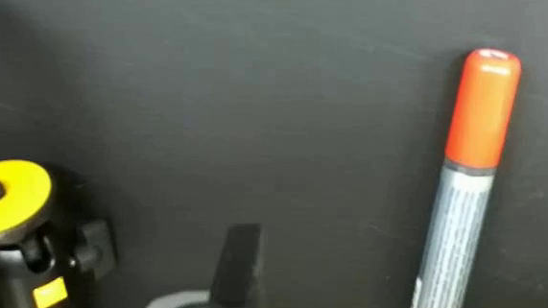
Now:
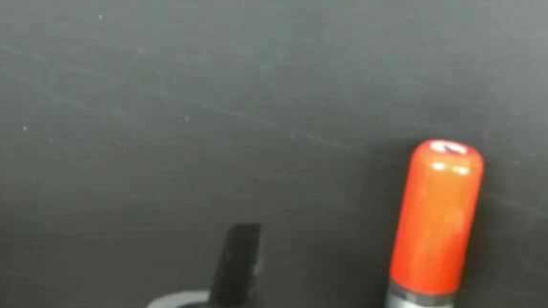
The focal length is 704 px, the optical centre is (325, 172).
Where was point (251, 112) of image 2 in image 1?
[340, 28]
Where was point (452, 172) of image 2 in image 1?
[496, 73]
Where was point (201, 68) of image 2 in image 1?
out of view
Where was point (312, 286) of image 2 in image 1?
[383, 165]
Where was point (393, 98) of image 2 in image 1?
[450, 16]
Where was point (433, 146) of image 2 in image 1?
[482, 53]
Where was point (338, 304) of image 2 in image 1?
[403, 180]
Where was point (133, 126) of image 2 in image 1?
[249, 38]
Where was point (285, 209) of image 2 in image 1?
[364, 104]
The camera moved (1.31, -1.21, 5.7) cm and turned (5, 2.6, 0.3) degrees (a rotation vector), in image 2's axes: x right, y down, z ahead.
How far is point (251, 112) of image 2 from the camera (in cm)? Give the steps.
In image 1: (340, 28)
Lens distortion: small
Corrected for the turn = (340, 28) rotated by (-5, -2.6, -0.3) degrees = (307, 91)
Shift in x = 307 − 251 = 56 px
Pixels from centre = 307 − 325 = -18 px
Depth = (focal length × move right − pixels from centre × move ahead) ÷ shift = (704 × 1.31 − (-18) × 5.7) ÷ 56 = (922.24 − (-102.6)) ÷ 56 = 1024.84 ÷ 56 = 18.3 cm
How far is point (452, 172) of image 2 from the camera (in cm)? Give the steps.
In image 1: (496, 73)
Lens distortion: small
Corrected for the turn = (496, 73) rotated by (-5, -2.6, -0.3) degrees = (461, 135)
Shift in y = 135 − 172 = -37 px
Pixels from centre = 135 − 172 = -37 px
Depth = (focal length × move down − pixels from centre × move ahead) ÷ shift = (704 × (-1.21) − (-37) × 5.7) ÷ (-37) = (-851.84 − (-210.9)) ÷ (-37) = -640.94 ÷ (-37) = 17.3 cm
